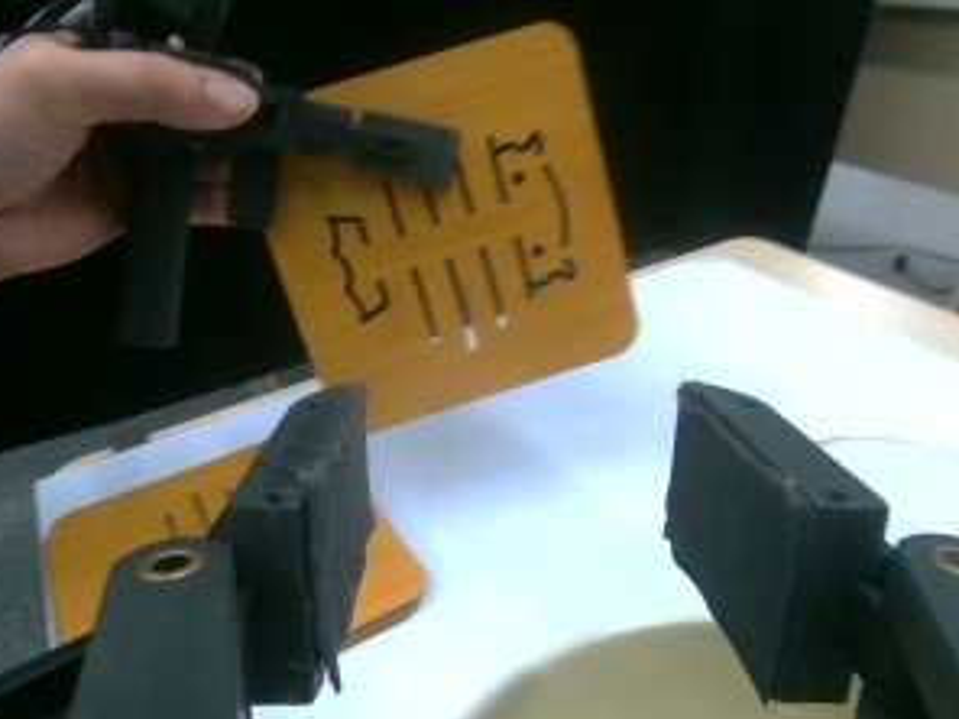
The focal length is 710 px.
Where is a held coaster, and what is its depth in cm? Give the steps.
Location: (468, 228)
Edge pixels: (279, 280), (607, 178)
Apparent size = √((607 - 279)² + (280 - 178)²) = 343 px
True size ≈ 14.3 cm
Depth = focal length · true size / apparent size = 710 · 14.3 / 343 = 29.6 cm
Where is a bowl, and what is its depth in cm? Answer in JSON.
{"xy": [581, 714], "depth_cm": 14.4}
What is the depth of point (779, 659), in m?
0.076
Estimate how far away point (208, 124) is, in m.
0.238
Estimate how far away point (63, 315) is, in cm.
109.0
